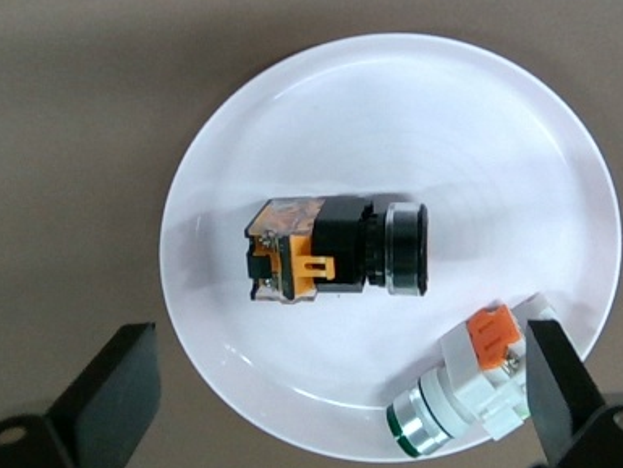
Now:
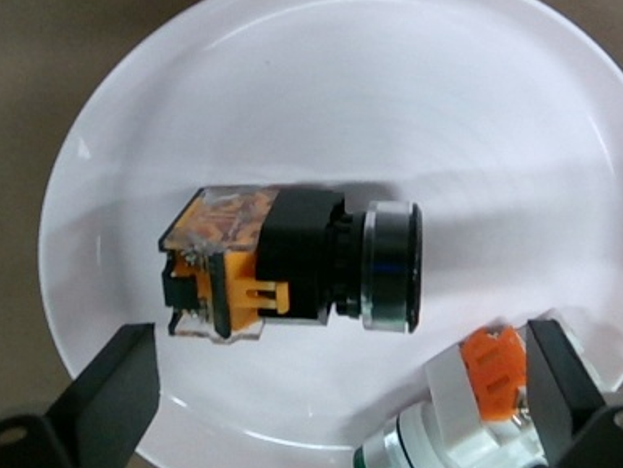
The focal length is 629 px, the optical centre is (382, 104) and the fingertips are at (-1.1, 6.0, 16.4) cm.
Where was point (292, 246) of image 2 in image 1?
[336, 232]
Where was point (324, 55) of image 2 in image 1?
[356, 101]
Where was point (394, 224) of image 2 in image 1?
[406, 218]
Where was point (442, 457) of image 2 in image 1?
[453, 402]
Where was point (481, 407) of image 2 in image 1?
[480, 361]
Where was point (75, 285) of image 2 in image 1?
[183, 268]
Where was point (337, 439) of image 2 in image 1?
[372, 400]
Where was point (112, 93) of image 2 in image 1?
[208, 134]
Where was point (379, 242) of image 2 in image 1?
[396, 230]
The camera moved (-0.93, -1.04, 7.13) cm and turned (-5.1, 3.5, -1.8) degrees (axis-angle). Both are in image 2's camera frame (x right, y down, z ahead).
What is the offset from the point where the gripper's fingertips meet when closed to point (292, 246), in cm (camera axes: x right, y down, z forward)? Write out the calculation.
Same point in image 1: (336, 232)
Lens distortion: small
Corrected for the turn = (336, 232) rotated by (5.1, -3.5, 1.8) degrees = (295, 173)
Shift in y = 173 - 246 = -73 px
Pixels from centre = 173 - 104 = 69 px
Depth = (focal length * move down - pixels from centre * move ahead) / shift = (629 * (-1.04) - 69 * 7.13) / (-73) = (-654.16 - 491.97) / (-73) = -1146.13 / (-73) = 15.7 cm
Right of the camera = (x - centre x) * depth / focal length = (292 - 382) * 15.7 / 629 = -2.2 cm
Down from the camera = (y - centre y) * depth / focal length = (246 - 104) * 15.7 / 629 = 3.5 cm
From the fingertips = (right, down, depth) - fingertips = (-2.2, 3.5, 15.7) - (-1.1, 6.0, 16.4) = (-1.1, -2.5, -0.7) cm
Between the fingers? no
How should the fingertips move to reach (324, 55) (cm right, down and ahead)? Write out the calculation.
Same point in image 1: (356, 101)
Lens distortion: small
Corrected for the turn = (356, 101) rotated by (5.1, -3.5, 1.8) degrees = (318, 43)
Shift in y = 43 - 55 = -12 px
Pixels from centre = 43 - 104 = -61 px
Depth = (focal length * move down - pixels from centre * move ahead) / shift = (629 * (-1.04) - (-61) * 7.13) / (-12) = (-654.16 - (-434.93)) / (-12) = -219.23 / (-12) = 18.3 cm
Right of the camera = (x - centre x) * depth / focal length = (324 - 382) * 18.3 / 629 = -1.7 cm
Down from the camera = (y - centre y) * depth / focal length = (55 - 104) * 18.3 / 629 = -1.4 cm
From the fingertips = (right, down, depth) - fingertips = (-1.7, -1.4, 18.3) - (-1.1, 6.0, 16.4) = (-0.6, -7.4, 1.9) cm
Between the fingers? no
